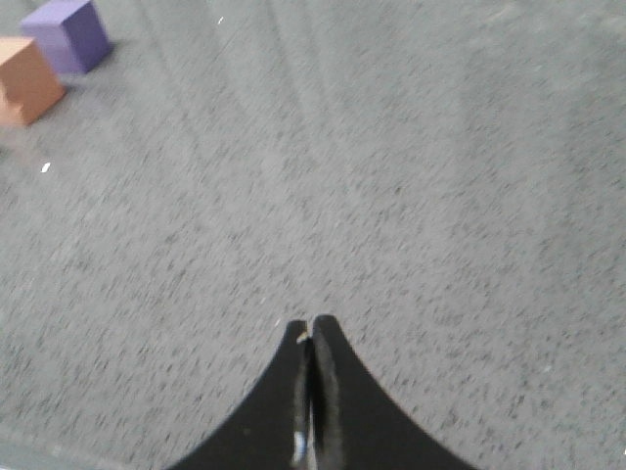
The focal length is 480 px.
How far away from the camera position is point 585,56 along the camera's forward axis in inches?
17.12

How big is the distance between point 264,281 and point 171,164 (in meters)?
0.163

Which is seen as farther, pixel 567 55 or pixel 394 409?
pixel 567 55

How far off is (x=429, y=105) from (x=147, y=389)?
1.024 ft

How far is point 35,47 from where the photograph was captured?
487 mm

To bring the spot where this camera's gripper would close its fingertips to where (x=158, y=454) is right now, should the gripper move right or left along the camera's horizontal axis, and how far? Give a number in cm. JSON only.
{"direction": "left", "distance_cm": 7.8}

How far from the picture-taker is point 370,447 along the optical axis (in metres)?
0.064

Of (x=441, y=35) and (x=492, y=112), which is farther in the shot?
(x=441, y=35)

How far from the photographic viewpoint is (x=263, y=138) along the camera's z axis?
42.1 cm

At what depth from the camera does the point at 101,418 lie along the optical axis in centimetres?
25.9

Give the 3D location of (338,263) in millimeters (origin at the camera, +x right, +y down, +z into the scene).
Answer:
(19, 26, 309)

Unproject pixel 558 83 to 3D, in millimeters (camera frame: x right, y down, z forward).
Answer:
(211, -118, 411)

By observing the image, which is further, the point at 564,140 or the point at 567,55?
the point at 567,55

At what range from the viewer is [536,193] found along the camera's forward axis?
32.6 centimetres

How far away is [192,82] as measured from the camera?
51.0cm

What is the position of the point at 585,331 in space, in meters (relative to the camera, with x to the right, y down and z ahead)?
(0.143, 0.056, 0.252)

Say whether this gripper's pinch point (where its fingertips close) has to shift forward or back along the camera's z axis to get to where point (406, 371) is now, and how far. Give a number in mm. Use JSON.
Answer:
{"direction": "forward", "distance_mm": 135}

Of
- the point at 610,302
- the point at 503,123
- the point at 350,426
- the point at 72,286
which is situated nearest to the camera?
the point at 350,426

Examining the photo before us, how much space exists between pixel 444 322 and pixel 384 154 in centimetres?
15.8

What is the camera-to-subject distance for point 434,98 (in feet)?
1.391

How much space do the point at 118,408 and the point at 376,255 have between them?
0.172m

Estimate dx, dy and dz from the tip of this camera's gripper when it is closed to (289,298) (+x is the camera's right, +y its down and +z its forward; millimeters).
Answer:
(-16, 14, 179)

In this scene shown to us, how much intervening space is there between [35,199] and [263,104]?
21.4 cm

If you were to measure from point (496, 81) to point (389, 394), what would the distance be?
305mm

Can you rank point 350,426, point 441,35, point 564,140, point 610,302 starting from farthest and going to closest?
point 441,35
point 564,140
point 610,302
point 350,426

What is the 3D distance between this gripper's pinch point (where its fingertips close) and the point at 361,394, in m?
0.037

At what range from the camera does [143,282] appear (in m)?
0.322
